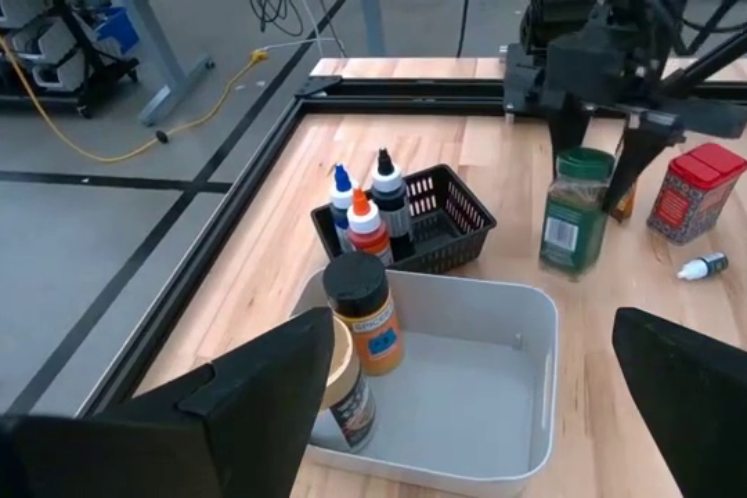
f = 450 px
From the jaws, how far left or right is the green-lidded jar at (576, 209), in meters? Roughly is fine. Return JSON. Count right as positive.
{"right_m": 0.10}
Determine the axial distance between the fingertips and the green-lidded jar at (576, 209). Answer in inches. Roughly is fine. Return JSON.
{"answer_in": 10}
